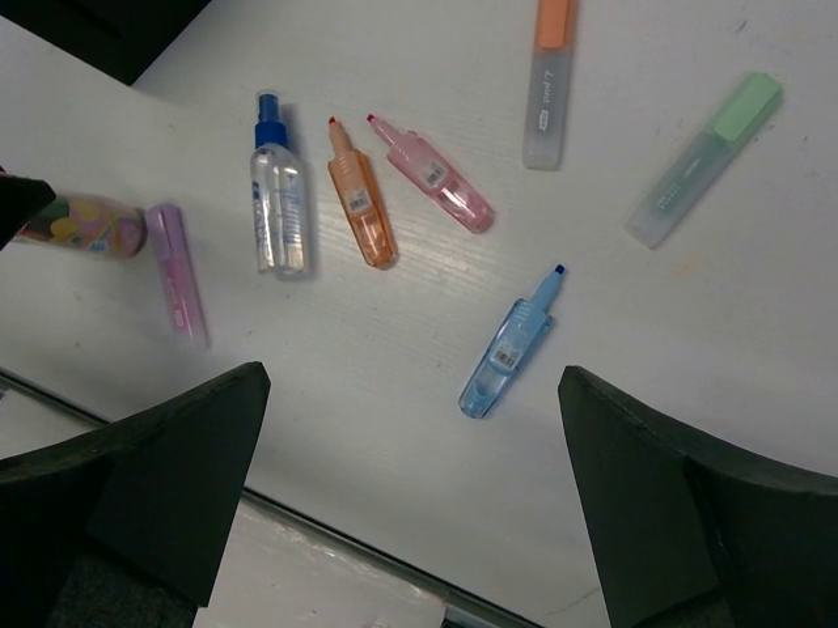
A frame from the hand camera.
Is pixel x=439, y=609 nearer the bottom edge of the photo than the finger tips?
yes
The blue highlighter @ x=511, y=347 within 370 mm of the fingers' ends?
yes
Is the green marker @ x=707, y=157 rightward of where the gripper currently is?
yes
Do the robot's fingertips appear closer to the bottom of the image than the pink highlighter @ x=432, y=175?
yes
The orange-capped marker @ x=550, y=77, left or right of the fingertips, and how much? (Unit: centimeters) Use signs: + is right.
+8.2
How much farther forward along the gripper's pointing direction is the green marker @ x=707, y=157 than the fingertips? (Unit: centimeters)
18.6
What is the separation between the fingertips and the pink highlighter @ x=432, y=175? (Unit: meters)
0.220
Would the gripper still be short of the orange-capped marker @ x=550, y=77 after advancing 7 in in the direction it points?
yes
